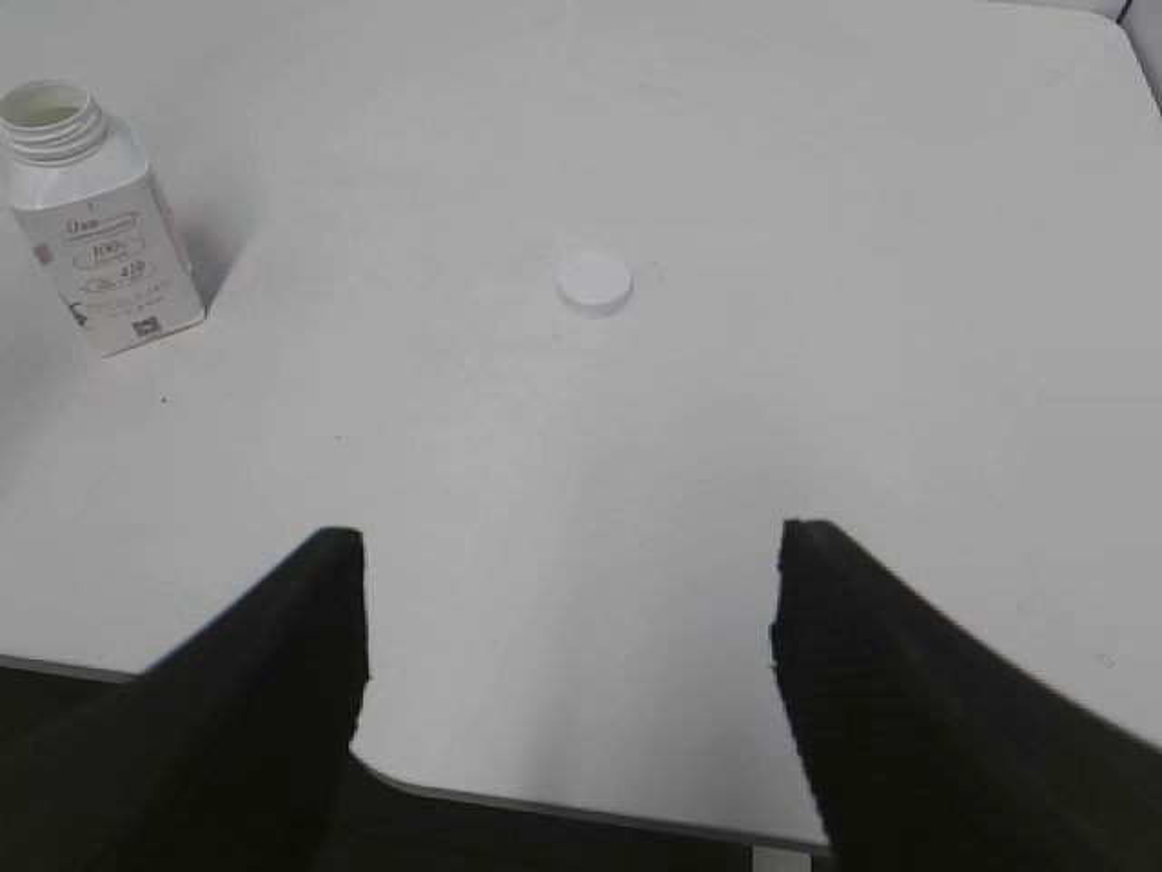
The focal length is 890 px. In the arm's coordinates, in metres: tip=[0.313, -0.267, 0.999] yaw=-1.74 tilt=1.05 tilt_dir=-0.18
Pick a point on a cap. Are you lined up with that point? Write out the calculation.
Cap: at (594, 284)
Where the gripper would land, going straight down: (550, 871)
Error right in the picture ≈ 0.022 m
Error up in the picture ≈ 0.271 m
Picture right, in the arm's axes = (cos(yaw), sin(yaw)) = (cos(-1.74), sin(-1.74)) = (-0.168, -0.986)
Picture up, in the arm's axes = (-sin(yaw), cos(yaw)) = (0.986, -0.168)
Move = error right · picture right + error up · picture up = 0.022 · (-0.168, -0.986) + 0.271 · (0.986, -0.168) = (0.264, -0.067) m
Target = tip + move = (0.313, -0.267) + (0.264, -0.067) = (0.577, -0.334) m
Distance to move = √(0.264² + (-0.067)²) = 0.272 m
Lined up (within 0.02 m)? 0.272 ≥ 0.02, so no
